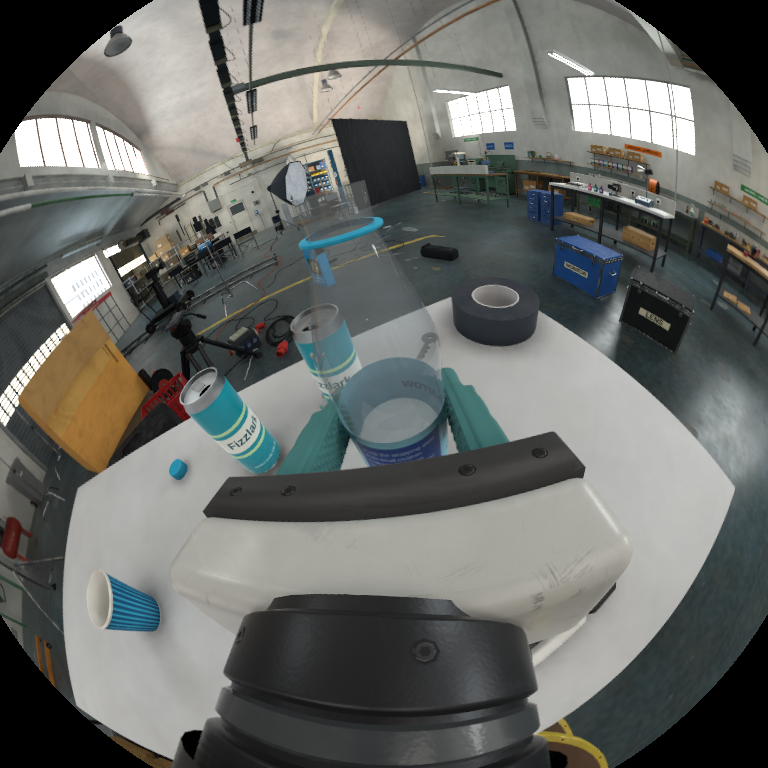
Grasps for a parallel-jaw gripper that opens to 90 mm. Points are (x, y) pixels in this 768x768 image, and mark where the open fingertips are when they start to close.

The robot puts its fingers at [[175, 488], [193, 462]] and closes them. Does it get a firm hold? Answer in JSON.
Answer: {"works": false, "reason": "slips"}

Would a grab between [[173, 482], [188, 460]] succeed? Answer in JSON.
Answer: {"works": true}

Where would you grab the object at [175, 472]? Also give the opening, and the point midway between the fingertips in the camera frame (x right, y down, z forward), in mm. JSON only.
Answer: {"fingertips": [[172, 483], [188, 458]], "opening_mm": 53, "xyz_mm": [-337, 144, 342]}

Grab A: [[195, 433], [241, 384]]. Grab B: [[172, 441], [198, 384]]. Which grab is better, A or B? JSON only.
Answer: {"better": "A", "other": "misses"}

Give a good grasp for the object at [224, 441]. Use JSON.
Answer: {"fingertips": [[190, 429], [238, 380]]}

